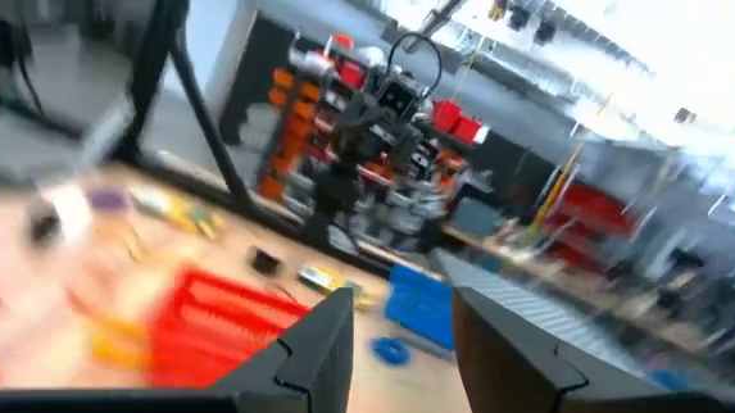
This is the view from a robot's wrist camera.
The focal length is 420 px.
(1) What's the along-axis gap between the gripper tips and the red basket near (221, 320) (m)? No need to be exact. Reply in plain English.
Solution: Along the tool axis, the red basket near (221, 320) sits beyond the tool tip by 0.25 metres.
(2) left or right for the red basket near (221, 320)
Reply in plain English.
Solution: To grasp the red basket near (221, 320), the jaws have to slide left.
